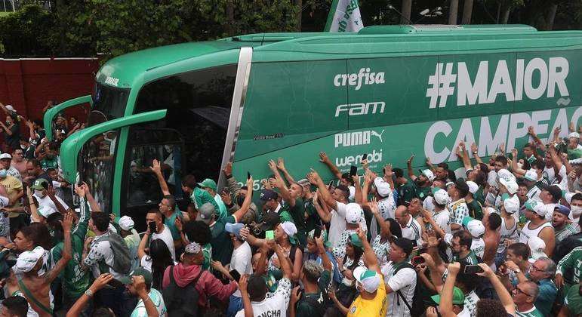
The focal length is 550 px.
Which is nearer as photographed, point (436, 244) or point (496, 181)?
point (436, 244)

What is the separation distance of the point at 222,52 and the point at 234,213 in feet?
7.85

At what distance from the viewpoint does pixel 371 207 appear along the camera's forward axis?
6.42 meters

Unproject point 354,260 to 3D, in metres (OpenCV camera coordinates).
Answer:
(0.67, 1.08, 5.82)

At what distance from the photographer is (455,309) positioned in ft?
15.0

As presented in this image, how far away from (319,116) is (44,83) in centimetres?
1162

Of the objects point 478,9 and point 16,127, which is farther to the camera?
point 478,9

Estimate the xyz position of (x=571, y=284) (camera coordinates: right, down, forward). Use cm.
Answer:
(287, 129, 567)

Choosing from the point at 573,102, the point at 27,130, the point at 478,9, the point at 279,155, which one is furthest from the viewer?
the point at 478,9

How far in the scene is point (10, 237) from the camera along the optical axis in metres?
7.94

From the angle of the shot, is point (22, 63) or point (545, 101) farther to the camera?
point (22, 63)

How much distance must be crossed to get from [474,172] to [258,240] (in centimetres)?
445

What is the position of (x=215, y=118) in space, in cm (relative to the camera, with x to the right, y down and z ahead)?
(-107, -56, 781)

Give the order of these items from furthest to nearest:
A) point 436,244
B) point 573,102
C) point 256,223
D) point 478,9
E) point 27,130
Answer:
1. point 478,9
2. point 27,130
3. point 573,102
4. point 256,223
5. point 436,244

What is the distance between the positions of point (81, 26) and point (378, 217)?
11589mm

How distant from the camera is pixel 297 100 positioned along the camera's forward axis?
8.39 metres

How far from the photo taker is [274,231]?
5.93 meters

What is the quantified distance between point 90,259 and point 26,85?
13.0 meters

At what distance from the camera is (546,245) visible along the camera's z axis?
255 inches

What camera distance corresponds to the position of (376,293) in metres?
4.74

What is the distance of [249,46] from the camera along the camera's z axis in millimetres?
8133

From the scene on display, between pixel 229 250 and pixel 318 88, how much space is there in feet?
10.4

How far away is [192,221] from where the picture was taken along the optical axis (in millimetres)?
5891
